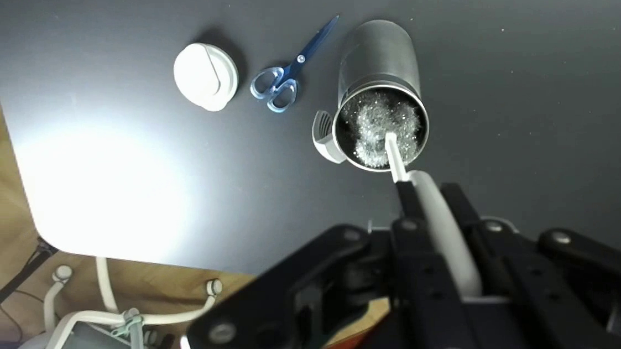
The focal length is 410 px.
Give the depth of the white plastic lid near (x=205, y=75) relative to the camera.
Its depth is about 55.9 centimeters.
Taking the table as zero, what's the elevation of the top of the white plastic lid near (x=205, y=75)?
Its top is 1.8 centimeters up.
